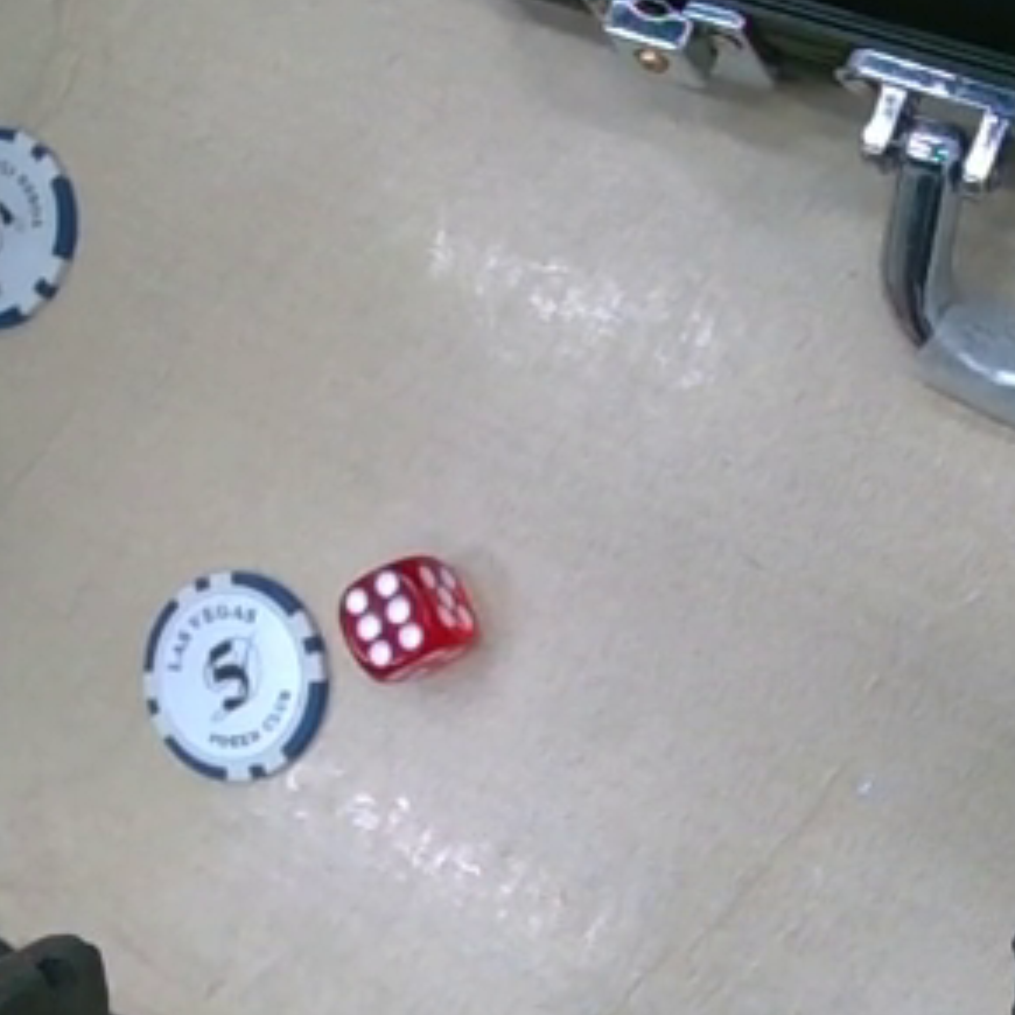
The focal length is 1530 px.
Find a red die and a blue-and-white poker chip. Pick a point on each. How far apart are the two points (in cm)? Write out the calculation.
Red die: pixel (404, 614), depth ~ 26.0 cm
Blue-and-white poker chip: pixel (1, 201), depth ~ 30.4 cm
Gap across the image ~ 12.2 cm
Depth gap = 30.4 - 26.0 = 4.4 cm
Distance = sqrt(gap across the image**2 + depth gap**2) = sqrt(12.2**2 + 4.4**2) = 13.0 cm
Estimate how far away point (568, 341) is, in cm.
26.5
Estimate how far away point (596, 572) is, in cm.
26.6
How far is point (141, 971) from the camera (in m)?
0.305
